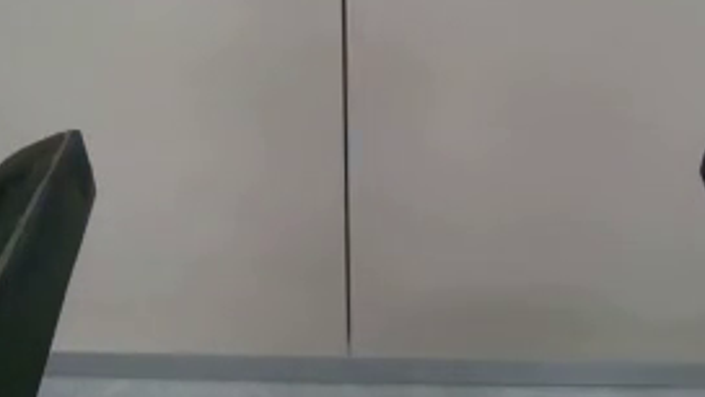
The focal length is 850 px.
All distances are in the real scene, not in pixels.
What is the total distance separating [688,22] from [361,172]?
239 millimetres

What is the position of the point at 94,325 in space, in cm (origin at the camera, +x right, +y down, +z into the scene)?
(-22.4, 10.9, 71.8)

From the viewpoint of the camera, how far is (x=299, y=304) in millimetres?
706

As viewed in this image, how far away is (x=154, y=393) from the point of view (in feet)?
2.763

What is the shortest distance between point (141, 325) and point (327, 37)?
12.95 inches

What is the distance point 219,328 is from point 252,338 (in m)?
0.032

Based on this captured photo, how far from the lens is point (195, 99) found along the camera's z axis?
563 mm

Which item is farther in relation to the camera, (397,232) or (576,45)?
(397,232)

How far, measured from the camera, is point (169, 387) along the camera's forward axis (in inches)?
33.26

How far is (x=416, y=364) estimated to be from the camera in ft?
2.711

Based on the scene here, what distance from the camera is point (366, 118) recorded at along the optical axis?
1.891 ft

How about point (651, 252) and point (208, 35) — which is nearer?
point (208, 35)

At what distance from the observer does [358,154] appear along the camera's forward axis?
597 millimetres

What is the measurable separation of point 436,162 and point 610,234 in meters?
0.158

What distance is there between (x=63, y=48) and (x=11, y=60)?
1.46 inches

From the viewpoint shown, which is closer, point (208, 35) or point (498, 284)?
point (208, 35)

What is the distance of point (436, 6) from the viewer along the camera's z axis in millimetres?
519

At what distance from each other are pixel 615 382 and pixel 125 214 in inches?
20.37

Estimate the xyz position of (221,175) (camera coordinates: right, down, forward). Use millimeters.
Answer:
(-96, -17, 608)

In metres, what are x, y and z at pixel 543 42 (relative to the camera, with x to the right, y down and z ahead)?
(0.121, -0.100, 0.537)

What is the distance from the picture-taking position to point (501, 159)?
60.2cm
